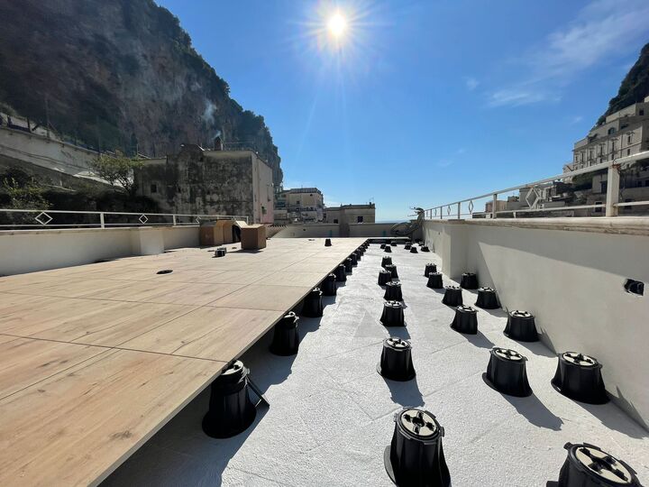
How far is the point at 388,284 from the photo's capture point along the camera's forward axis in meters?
5.39

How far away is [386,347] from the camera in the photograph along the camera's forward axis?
2.86 metres

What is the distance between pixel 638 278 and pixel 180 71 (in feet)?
256

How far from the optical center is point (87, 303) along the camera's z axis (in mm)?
3617

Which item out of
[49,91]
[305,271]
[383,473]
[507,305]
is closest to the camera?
[383,473]

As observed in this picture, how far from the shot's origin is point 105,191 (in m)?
28.2

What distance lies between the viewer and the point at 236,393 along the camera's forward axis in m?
2.10

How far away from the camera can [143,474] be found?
1694 millimetres

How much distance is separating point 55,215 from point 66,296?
107ft

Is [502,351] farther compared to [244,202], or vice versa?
[244,202]

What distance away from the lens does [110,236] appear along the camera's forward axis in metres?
8.41

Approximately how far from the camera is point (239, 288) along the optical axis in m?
4.41

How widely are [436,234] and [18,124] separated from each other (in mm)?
49220

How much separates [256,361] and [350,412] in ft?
4.48

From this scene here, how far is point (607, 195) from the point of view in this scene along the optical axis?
2.77 meters

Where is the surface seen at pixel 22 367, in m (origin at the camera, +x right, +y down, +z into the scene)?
(-2.29, 0.94, 2.00)

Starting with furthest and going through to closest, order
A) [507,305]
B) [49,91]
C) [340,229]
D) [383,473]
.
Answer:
1. [49,91]
2. [340,229]
3. [507,305]
4. [383,473]

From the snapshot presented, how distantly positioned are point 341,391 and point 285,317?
1.21 metres

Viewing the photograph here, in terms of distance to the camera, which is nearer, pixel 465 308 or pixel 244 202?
pixel 465 308

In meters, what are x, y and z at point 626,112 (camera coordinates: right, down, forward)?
(54.11, -23.54, 47.59)

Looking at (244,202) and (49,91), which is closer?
(244,202)

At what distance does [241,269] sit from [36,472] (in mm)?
5165

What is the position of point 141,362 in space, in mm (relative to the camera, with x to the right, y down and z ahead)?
(-1421, 923, 2064)
